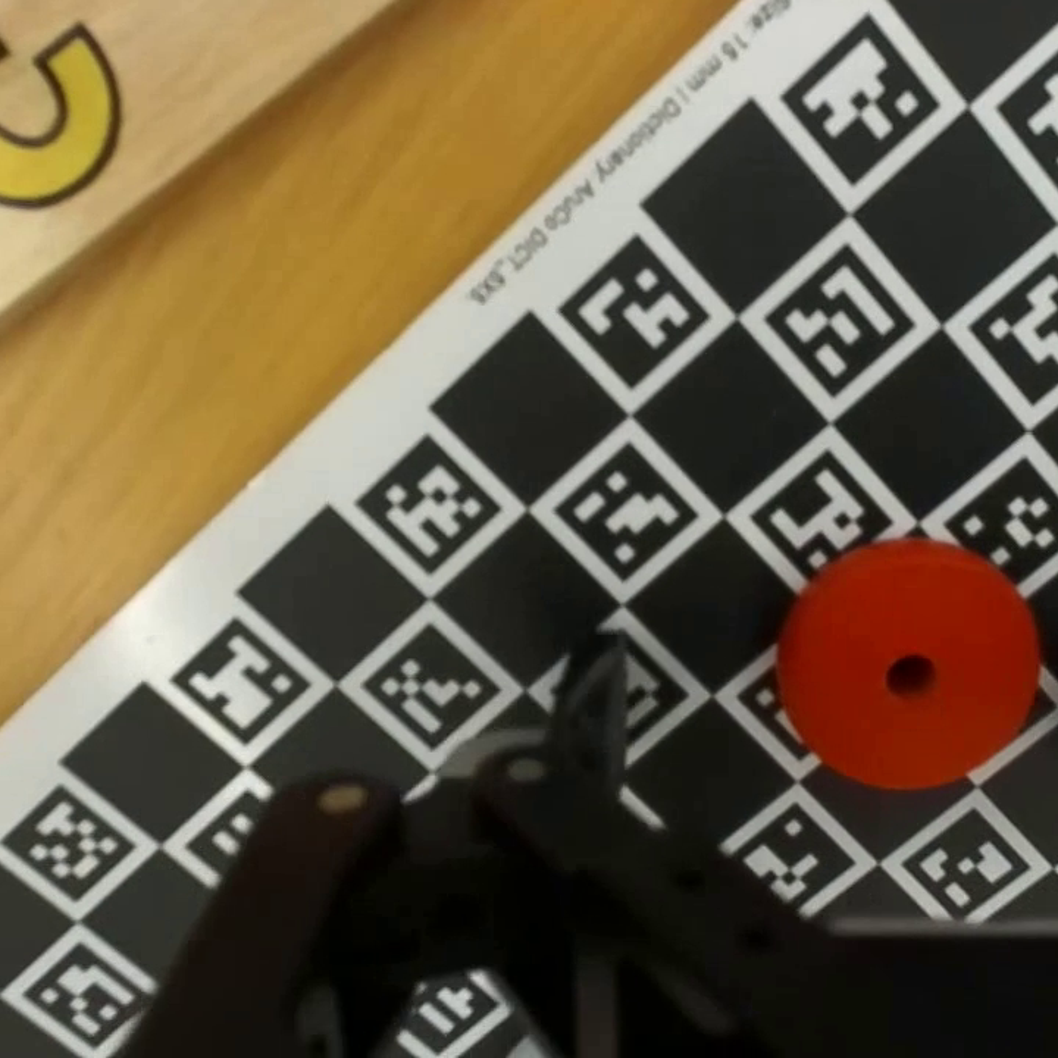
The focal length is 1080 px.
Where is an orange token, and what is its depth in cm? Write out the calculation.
Position in the image: (911, 735)
Opposite edges: (802, 743), (1012, 582)
Size in pixels = √((1012 - 802)² + (743 - 582)²) = 265 px
Physical size ≈ 3.7 cm
Distance = focal length × physical size / size in pixels = 1080 × 3.7 / 265 = 15.1 cm
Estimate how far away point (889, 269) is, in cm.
14.6
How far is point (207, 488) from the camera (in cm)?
15.8
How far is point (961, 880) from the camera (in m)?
0.173
